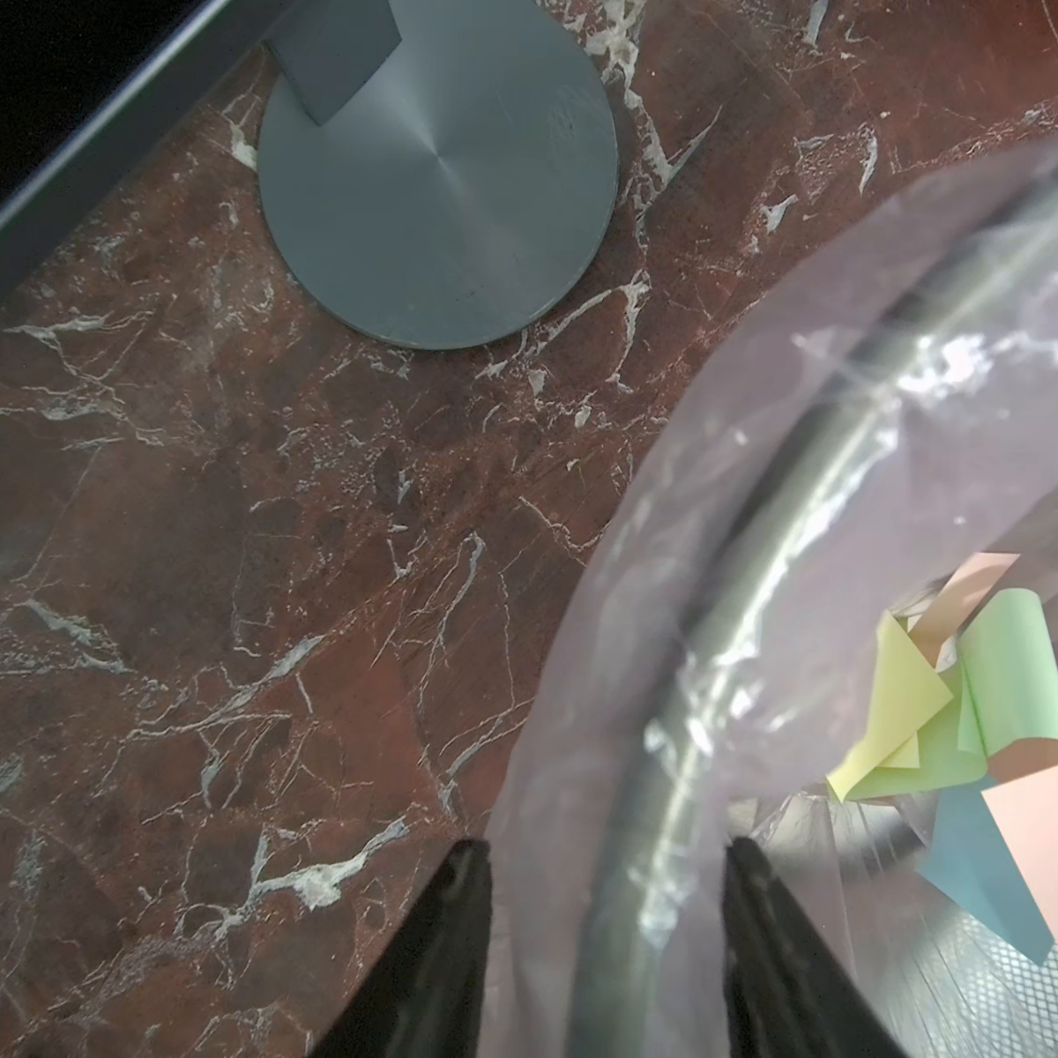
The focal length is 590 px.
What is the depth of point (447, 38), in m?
0.329
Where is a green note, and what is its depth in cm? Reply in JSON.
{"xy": [1005, 651], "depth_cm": 21.8}
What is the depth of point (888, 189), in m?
0.343
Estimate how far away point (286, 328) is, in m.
0.334
